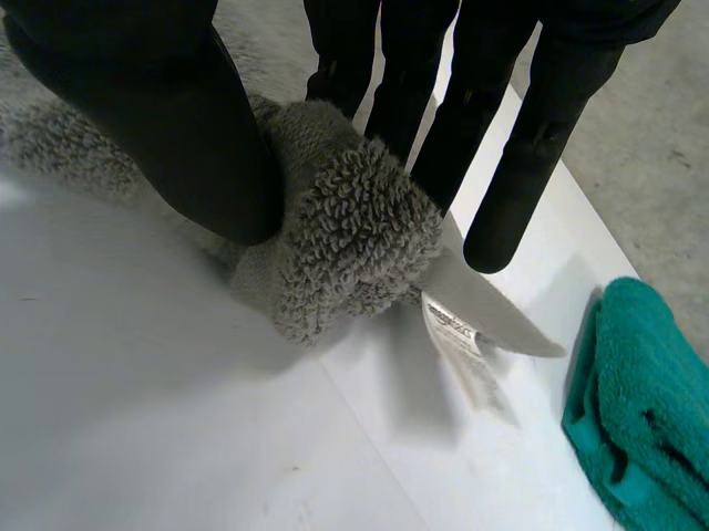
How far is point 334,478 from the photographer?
0.144m

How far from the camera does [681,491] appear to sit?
221 mm

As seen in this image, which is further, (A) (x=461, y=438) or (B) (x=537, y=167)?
(A) (x=461, y=438)

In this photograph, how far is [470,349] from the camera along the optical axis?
0.732ft

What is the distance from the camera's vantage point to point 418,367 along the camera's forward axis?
0.643 ft

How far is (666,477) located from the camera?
0.224m

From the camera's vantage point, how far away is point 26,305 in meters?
0.110

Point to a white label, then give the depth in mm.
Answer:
(460,342), 218 mm

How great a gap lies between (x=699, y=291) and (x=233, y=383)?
0.621m

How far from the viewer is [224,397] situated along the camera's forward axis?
0.132 metres

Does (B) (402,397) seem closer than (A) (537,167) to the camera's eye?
No

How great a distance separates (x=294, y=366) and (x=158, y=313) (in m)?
0.049

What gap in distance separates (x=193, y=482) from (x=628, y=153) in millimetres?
600

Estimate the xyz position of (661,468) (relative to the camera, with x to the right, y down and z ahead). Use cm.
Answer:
(16.2, 10.8, 22.5)

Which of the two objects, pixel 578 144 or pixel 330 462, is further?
pixel 578 144

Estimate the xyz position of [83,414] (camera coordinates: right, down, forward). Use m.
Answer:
(-0.066, 0.038, 0.107)

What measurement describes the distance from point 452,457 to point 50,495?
0.472 ft

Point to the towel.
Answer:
(355,220)

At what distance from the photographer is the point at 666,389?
0.738 feet
